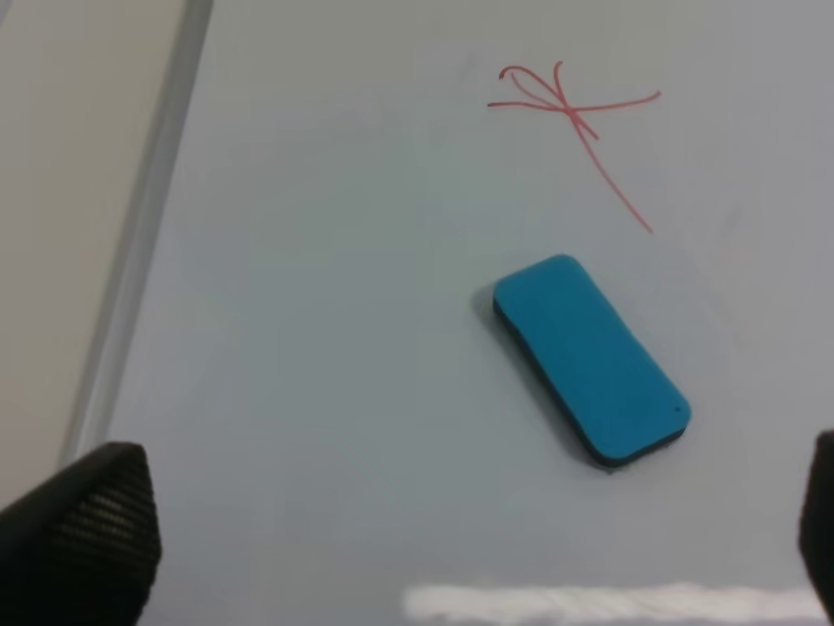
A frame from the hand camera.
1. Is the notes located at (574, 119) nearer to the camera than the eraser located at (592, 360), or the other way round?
the eraser
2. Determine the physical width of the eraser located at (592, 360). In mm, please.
around 47 mm
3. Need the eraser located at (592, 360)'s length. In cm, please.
around 10.4 cm
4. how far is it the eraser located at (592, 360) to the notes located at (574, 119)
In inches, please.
around 6.0 in
